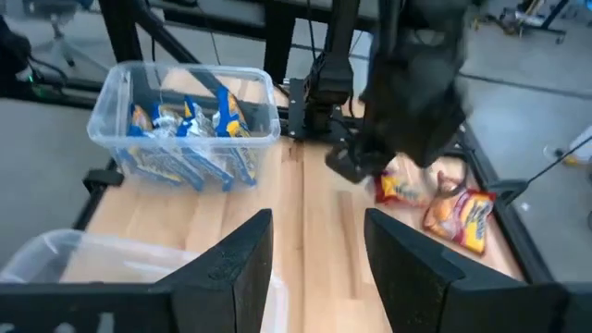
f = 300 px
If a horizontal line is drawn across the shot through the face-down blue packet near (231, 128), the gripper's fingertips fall below it.
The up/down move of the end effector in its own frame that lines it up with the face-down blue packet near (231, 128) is 5 centimeters down.
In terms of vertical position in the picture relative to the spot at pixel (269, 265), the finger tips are further up.
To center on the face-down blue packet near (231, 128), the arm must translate left.
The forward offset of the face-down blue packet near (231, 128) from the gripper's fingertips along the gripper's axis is 37 centimeters.
